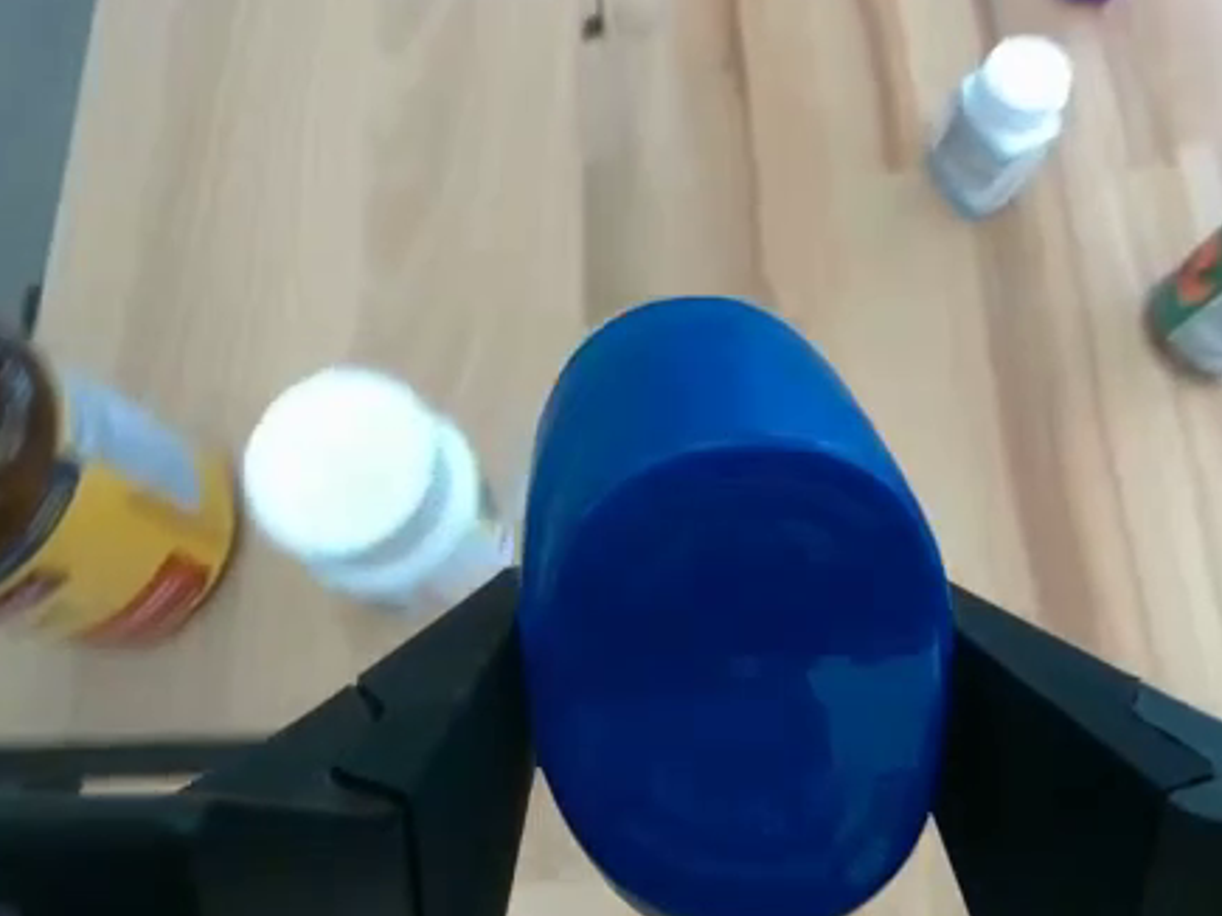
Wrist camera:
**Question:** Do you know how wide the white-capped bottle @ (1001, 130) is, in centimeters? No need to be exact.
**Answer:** 5 cm

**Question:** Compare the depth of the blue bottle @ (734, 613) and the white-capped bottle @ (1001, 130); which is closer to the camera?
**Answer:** The blue bottle

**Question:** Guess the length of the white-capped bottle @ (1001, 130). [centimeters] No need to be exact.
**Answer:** 9 cm

